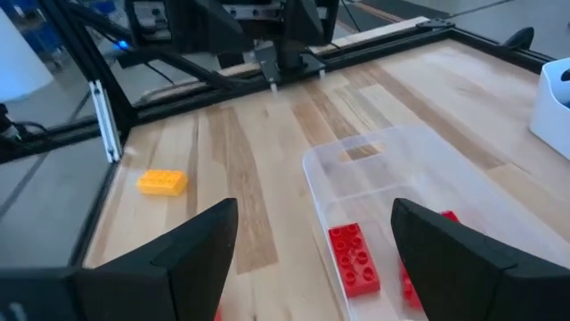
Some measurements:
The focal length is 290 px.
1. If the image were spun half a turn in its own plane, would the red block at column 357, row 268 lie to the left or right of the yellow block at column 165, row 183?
Left.
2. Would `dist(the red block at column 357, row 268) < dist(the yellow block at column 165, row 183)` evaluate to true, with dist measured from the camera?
Yes.
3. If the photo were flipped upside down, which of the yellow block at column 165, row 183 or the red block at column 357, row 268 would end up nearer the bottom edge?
The yellow block.
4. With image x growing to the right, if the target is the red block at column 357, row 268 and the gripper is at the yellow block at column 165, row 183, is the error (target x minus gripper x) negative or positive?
Positive.
